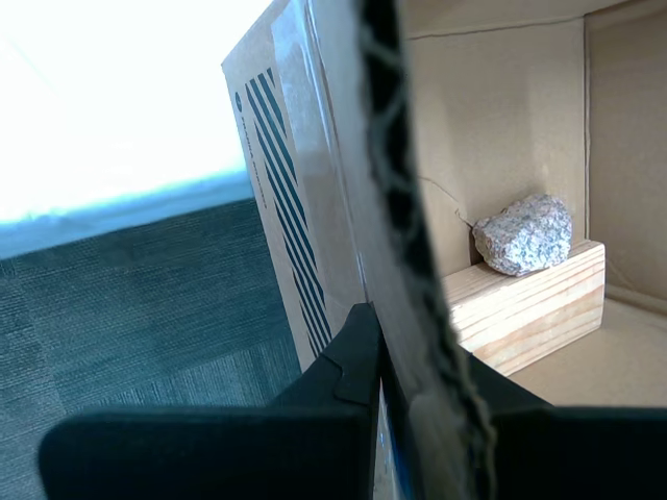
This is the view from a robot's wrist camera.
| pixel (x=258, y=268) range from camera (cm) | 35.0 |
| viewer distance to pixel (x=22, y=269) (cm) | 29.7 |
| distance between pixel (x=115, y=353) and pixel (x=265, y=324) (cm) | 11.6 |
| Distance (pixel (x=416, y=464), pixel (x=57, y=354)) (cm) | 32.0 |
